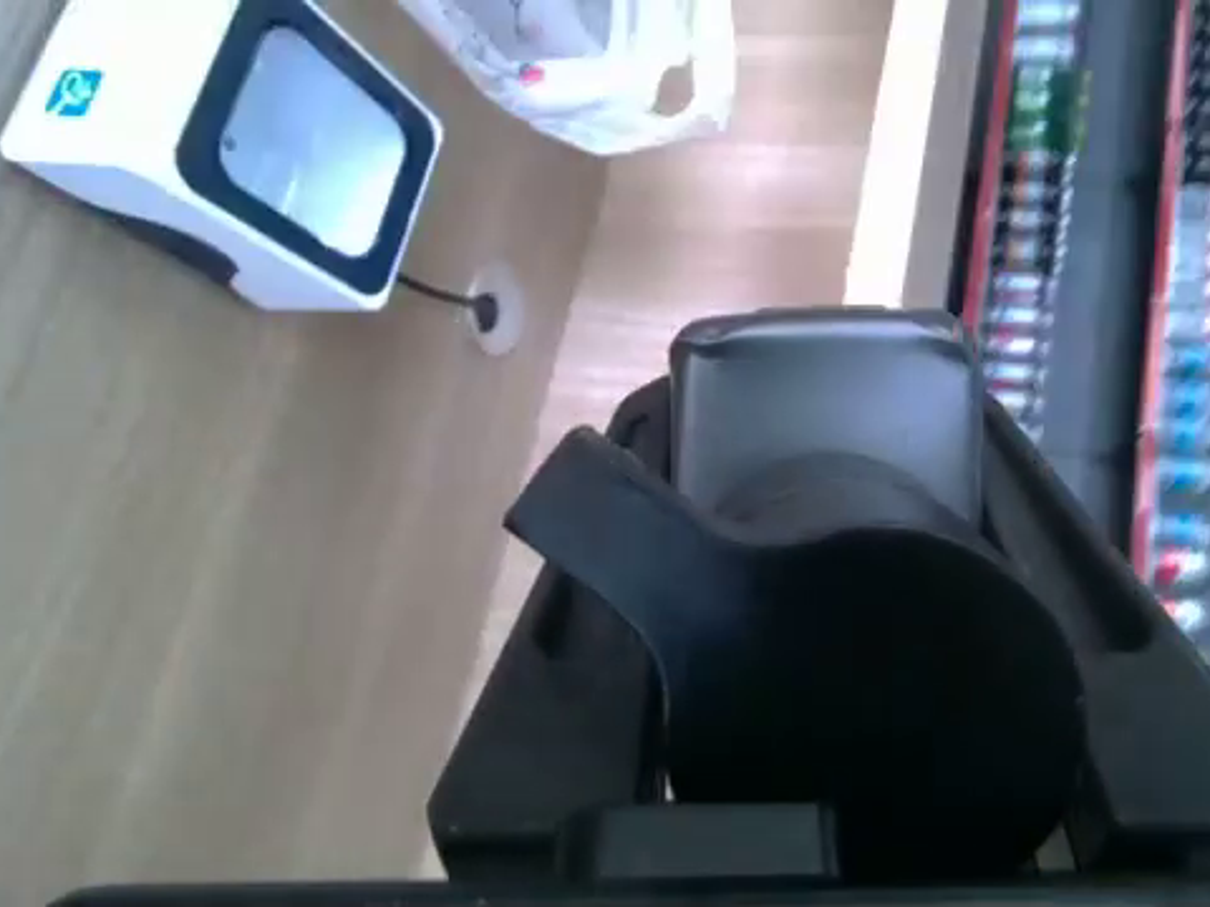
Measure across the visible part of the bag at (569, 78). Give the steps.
Real size ~ 15.6 cm
Edges: (470, 78), (734, 78)
Size in pixels = 734 - 470 = 264 px
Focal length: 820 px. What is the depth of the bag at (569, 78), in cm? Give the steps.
Distance = focal length * real size / size in pixels = 820 * 15.6 / 264 = 48.5 cm
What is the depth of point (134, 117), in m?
0.26
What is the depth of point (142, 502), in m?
0.32
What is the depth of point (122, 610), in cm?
32.1
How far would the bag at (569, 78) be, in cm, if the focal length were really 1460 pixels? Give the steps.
Distance = focal length * real size / size in pixels = 1460 * 15.6 / 264 = 86.3 cm
